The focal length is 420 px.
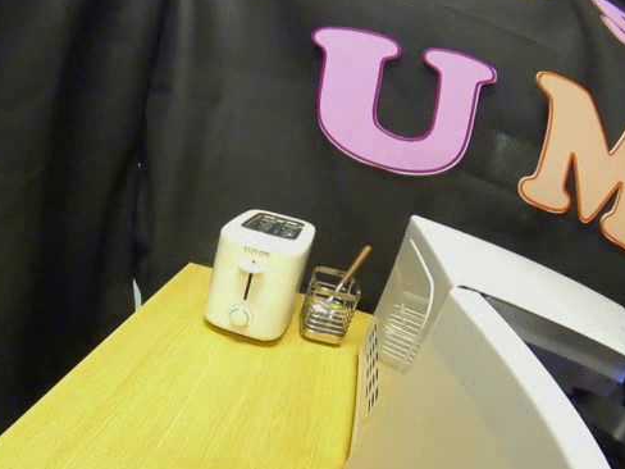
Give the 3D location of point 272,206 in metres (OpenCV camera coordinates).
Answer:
(-0.076, -0.060, 0.795)

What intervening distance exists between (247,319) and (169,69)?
554 millimetres

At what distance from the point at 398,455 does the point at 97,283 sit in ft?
2.174

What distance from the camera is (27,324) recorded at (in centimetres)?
45.4

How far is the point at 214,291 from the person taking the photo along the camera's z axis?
0.561 m

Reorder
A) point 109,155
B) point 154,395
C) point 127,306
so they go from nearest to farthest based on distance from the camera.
point 154,395 < point 109,155 < point 127,306

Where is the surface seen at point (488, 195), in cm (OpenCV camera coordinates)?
(33.3, -9.9, 71.5)

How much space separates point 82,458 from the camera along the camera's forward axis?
0.857ft

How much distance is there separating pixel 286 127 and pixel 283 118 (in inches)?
0.80

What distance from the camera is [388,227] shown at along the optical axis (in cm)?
78.4

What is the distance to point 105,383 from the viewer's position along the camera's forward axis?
0.371 metres

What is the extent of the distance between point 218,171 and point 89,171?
0.808ft

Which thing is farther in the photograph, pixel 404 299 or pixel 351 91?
pixel 351 91

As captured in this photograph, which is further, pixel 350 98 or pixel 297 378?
pixel 350 98

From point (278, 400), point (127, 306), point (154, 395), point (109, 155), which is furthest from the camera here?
point (127, 306)

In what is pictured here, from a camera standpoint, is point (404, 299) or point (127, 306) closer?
point (404, 299)

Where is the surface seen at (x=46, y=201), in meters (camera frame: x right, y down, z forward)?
(-0.363, -0.071, 0.492)

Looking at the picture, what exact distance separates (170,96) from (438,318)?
65.5 centimetres

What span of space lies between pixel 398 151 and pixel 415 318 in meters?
0.446

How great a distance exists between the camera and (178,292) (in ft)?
2.130

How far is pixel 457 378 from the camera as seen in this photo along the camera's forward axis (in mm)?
255

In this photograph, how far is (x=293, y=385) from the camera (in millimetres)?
495

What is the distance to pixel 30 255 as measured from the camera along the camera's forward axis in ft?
1.472
